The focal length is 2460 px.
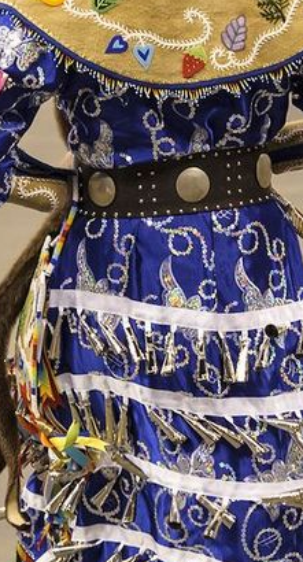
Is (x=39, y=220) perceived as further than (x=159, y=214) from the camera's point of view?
Yes

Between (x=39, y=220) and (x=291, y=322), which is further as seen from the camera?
(x=39, y=220)

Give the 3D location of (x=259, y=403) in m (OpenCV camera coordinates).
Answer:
(0.16, 0.18, 3.60)

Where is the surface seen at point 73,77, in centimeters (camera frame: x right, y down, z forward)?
(-11, -30, 358)

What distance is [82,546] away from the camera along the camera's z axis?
3.63 m

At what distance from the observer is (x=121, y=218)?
3628 mm

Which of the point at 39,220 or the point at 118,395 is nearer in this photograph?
the point at 118,395

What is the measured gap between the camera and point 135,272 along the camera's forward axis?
361cm

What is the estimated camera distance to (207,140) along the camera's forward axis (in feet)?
11.8

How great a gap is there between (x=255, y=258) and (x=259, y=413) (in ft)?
0.75

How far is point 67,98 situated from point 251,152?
0.93 feet

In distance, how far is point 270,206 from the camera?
3.67 meters

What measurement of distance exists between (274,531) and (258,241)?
0.43 metres

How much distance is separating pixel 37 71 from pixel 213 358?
487mm

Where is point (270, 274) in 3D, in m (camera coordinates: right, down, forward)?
(0.18, -0.01, 3.63)

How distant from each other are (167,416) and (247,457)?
13 cm

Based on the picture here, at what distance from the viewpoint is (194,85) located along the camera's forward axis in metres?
3.53

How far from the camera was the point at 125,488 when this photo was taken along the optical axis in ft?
11.9

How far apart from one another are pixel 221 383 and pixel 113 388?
17 cm

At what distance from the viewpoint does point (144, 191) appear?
3.61 m

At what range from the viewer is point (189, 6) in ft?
11.6
